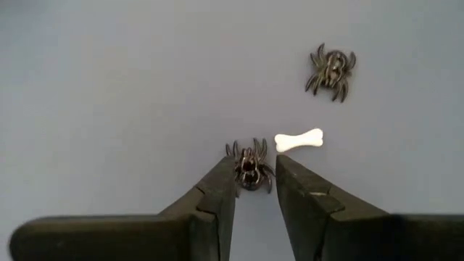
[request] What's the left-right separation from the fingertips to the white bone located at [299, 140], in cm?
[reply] Right by 2.6 centimeters.
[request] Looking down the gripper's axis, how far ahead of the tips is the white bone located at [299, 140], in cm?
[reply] Roughly 2.1 centimeters.
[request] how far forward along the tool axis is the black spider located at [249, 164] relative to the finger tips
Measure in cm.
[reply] Roughly 1.5 centimeters.
